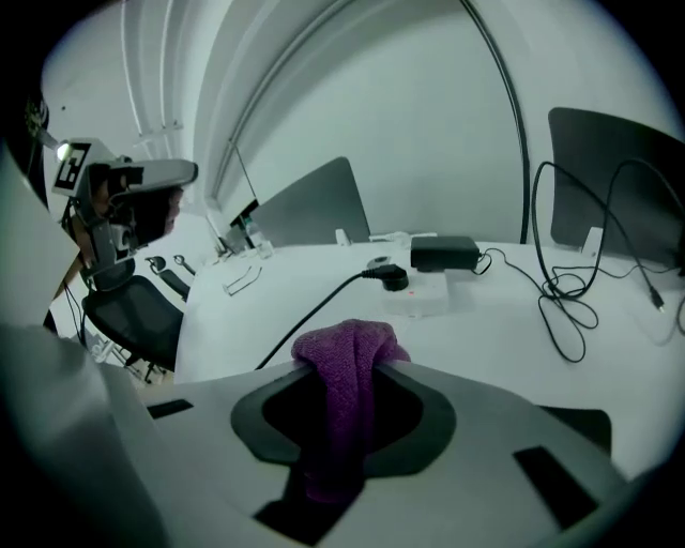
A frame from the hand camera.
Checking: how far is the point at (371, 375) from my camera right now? I'd say 0.086 m.
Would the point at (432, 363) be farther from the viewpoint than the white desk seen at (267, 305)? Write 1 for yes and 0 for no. 0
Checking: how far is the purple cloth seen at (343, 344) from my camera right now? Depth: 0.091 m.
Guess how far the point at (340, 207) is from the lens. Its depth is about 0.453 m.
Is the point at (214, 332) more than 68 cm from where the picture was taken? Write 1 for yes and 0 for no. 0
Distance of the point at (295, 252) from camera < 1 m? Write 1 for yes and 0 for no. 1
